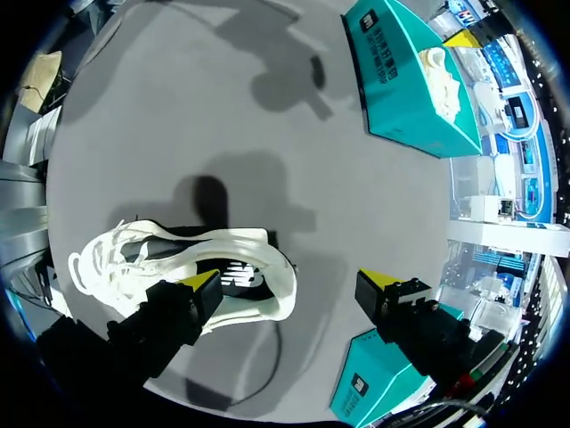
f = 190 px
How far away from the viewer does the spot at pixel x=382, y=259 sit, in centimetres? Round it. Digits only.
32
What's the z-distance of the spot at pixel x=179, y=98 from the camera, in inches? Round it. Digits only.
8
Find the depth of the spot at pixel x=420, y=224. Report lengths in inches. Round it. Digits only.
14
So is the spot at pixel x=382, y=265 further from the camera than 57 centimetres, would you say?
No.
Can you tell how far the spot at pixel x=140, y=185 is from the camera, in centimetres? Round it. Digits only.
19
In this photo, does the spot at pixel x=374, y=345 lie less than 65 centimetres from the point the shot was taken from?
Yes.
